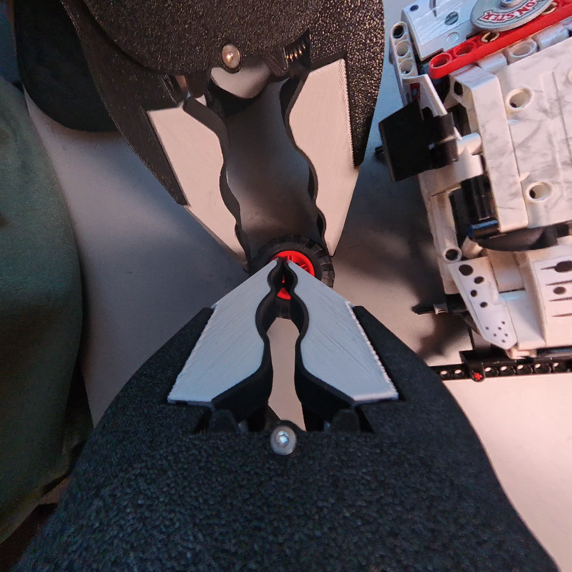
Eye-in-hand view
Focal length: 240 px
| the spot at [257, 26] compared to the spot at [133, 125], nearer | The spot at [257, 26]. |
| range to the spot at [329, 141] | 10.4 cm. |
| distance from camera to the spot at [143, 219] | 18.4 cm. |
